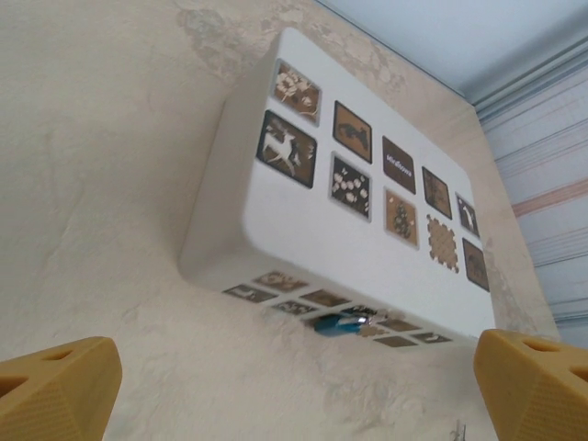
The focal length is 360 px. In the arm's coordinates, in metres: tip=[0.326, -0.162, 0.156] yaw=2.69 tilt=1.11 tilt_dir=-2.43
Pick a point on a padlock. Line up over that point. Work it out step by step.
Padlock: pixel (342, 322)
Where the gripper would land: (128, 381)
Error right in the picture ≈ 0.124 m
Error up in the picture ≈ 0.042 m
Picture right, in the arm's axes = (cos(yaw), sin(yaw)) = (cos(2.69), sin(2.69)) = (-0.900, 0.436)
Picture up, in the arm's axes = (-sin(yaw), cos(yaw)) = (-0.436, -0.900)
Move = error right · picture right + error up · picture up = 0.124 · (-0.900, 0.436) + 0.042 · (-0.436, -0.900) = (-0.130, 0.016) m
New position = tip + move = (0.326, -0.162) + (-0.130, 0.016) = (0.196, -0.146) m
Distance to move = √((-0.130)² + 0.016²) = 0.131 m
Already lined up (within 0.02 m)? 0.131 ≥ 0.02, so no
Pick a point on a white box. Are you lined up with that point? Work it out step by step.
White box: pixel (349, 230)
Where the gripper would land: (128, 381)
Error right in the picture ≈ 0.084 m
Error up in the picture ≈ 0.083 m
Picture right, in the arm's axes = (cos(yaw), sin(yaw)) = (cos(2.69), sin(2.69)) = (-0.900, 0.436)
Picture up, in the arm's axes = (-sin(yaw), cos(yaw)) = (-0.436, -0.900)
Move = error right · picture right + error up · picture up = 0.084 · (-0.900, 0.436) + 0.083 · (-0.436, -0.900) = (-0.112, -0.038) m
New position = tip + move = (0.326, -0.162) + (-0.112, -0.038) = (0.214, -0.200) m
Distance to move = √((-0.112)² + (-0.038)²) = 0.118 m
Lined up (within 0.02 m)? 0.118 ≥ 0.02, so no
